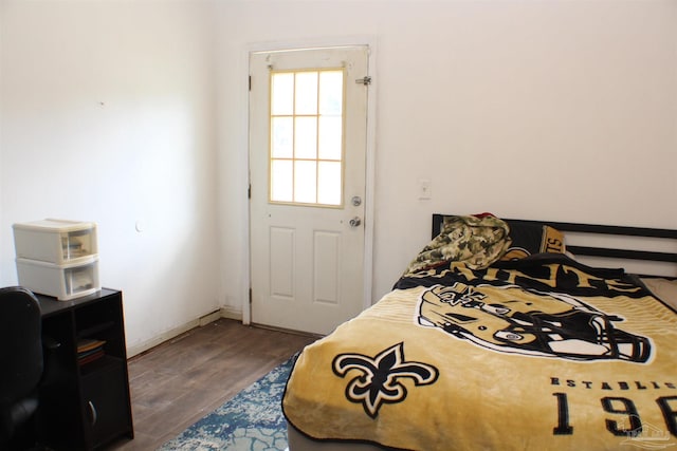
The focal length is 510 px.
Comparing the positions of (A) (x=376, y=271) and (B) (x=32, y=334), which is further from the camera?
(A) (x=376, y=271)

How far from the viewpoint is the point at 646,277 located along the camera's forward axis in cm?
292

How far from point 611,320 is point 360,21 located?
2.43 metres

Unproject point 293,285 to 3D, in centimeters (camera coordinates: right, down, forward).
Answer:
(-34, 45, 381)

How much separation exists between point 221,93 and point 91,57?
113 cm

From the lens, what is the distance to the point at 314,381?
1.64m

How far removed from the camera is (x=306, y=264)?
3.75 metres

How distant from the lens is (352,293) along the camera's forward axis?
3652 millimetres

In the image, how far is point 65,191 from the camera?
277 centimetres

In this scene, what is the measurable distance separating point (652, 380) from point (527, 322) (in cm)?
57

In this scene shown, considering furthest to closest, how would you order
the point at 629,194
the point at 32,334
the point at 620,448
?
1. the point at 629,194
2. the point at 32,334
3. the point at 620,448

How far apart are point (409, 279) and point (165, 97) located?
6.83 ft

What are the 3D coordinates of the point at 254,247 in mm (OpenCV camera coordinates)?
(-647, 171, 3908)

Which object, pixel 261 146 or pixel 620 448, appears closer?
pixel 620 448

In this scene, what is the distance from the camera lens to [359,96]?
11.3ft

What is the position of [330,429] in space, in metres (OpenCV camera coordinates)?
(-0.02, 0.63, 1.57)

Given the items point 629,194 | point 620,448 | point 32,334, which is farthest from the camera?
point 629,194

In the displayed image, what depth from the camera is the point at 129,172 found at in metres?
3.20

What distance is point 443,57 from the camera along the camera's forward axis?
3.26 metres

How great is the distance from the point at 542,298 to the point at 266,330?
2.18 metres

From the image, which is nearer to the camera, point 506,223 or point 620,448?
point 620,448

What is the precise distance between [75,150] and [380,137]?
6.14 feet

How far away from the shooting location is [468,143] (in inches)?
128
